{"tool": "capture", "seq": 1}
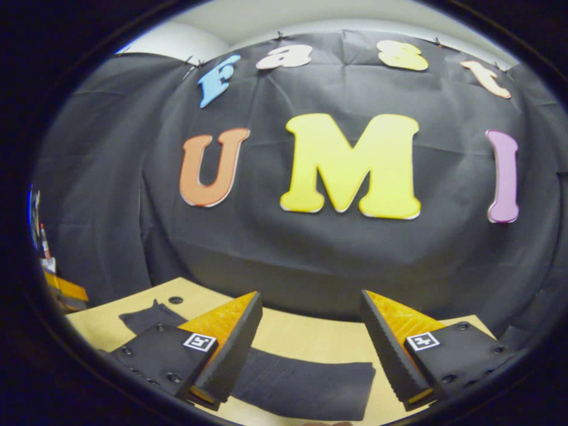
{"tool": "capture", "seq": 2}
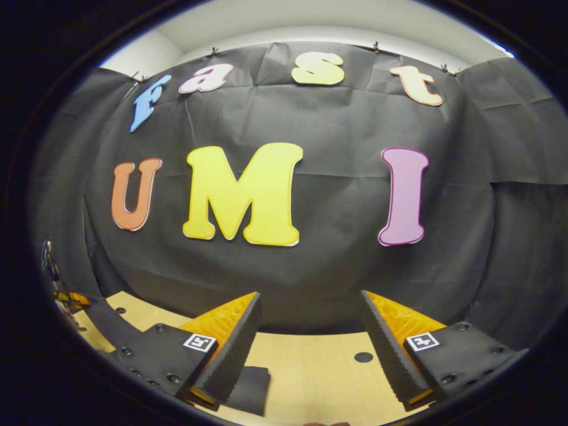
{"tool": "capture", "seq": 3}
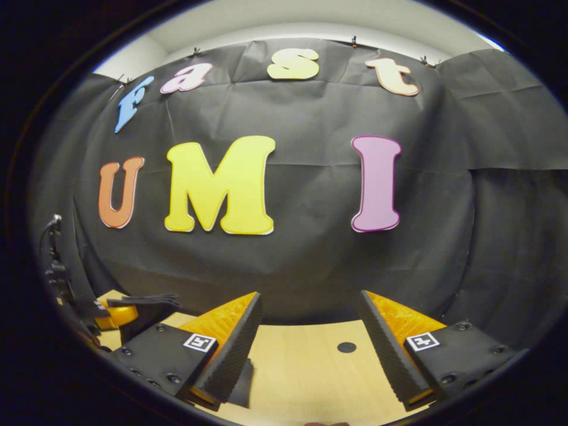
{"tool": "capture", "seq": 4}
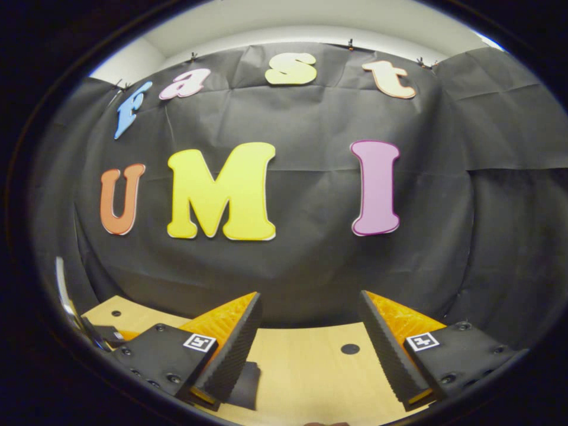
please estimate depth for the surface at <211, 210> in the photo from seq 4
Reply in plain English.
22.6 inches.
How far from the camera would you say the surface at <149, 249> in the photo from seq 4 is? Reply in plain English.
It's roughly 23.2 inches from the lens.
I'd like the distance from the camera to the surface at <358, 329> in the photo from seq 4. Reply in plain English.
About 20.4 inches from the camera.
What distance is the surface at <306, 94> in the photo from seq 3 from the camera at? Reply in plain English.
Approximately 22.8 inches.
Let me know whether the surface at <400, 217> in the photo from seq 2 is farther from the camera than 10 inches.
yes
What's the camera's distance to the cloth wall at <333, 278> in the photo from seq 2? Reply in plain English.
Maybe 21.0 inches.
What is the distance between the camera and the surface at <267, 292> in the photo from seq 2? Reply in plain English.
Roughly 22.3 inches from the viewpoint.
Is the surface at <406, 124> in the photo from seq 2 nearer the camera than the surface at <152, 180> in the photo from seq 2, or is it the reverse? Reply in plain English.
The surface at <406, 124> in the photo from seq 2 sits closer.
